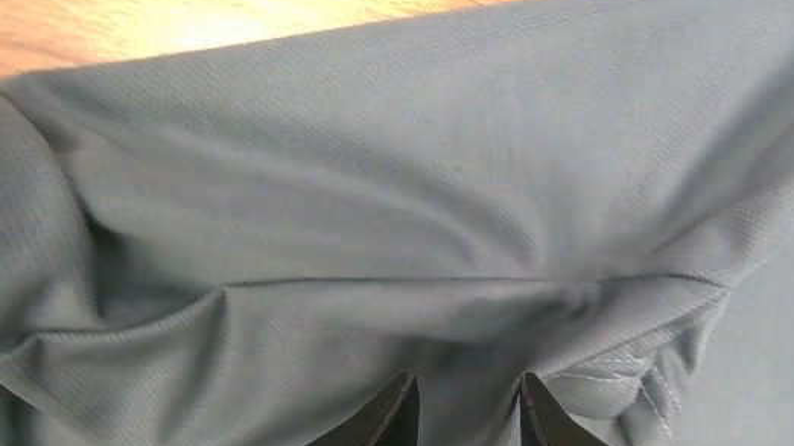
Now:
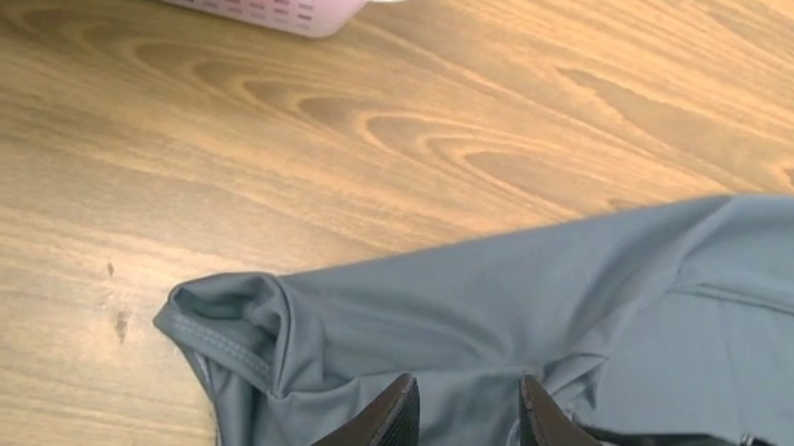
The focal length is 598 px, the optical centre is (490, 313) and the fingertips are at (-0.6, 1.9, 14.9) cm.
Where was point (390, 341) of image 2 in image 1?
[281, 225]
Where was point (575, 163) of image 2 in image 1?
out of view
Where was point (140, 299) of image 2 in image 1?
out of view
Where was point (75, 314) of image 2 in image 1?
out of view
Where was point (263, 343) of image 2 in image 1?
out of view
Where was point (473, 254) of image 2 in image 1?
[474, 42]
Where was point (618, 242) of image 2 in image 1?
out of view
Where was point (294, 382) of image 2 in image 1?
[28, 318]
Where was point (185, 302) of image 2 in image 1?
out of view
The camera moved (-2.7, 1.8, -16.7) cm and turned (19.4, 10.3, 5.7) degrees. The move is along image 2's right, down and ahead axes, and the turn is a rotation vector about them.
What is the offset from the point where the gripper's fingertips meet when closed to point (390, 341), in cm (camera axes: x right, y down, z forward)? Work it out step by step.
Match in image 1: (281, 225)
Lens distortion: small
Corrected for the turn = (281, 225) rotated by (-19.4, -10.3, -5.7) degrees = (148, 461)
Parallax in x = 148 - 390 = -242 px
Pixels from centre = 148 - 490 = -342 px
Depth = (focal length * move right - pixels from centre * move ahead) / parallax = (598 * (-2.7) - (-342) * (-16.7)) / (-242) = (-1614.6 - 5711.4) / (-242) = -7326 / (-242) = 30.3 cm
Right of the camera = (x - centre x) * depth / focal length = (390 - 490) * 30.3 / 598 = -5.1 cm
Down from the camera = (y - centre y) * depth / focal length = (341 - 313) * 30.3 / 598 = 1.4 cm
From the fingertips = (right, down, depth) - fingertips = (-5.1, 1.4, 30.3) - (-0.6, 1.9, 14.9) = (-4.5, -0.5, 15.4) cm
If I closed now, would that point be between the fingertips? no
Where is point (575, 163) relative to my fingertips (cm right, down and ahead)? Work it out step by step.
Match in image 1: out of view, so can't triangulate
Depth: about 36.5 cm
Right of the camera = (x - centre x) * depth / focal length = (575 - 490) * 36.5 / 598 = 5.2 cm
Down from the camera = (y - centre y) * depth / focal length = (163 - 313) * 36.5 / 598 = -9.2 cm
From the fingertips = (right, down, depth) - fingertips = (5.2, -9.2, 36.5) - (-0.6, 1.9, 14.9) = (5.8, -11.1, 21.6) cm
If I closed now, would that point be between the fingertips? no
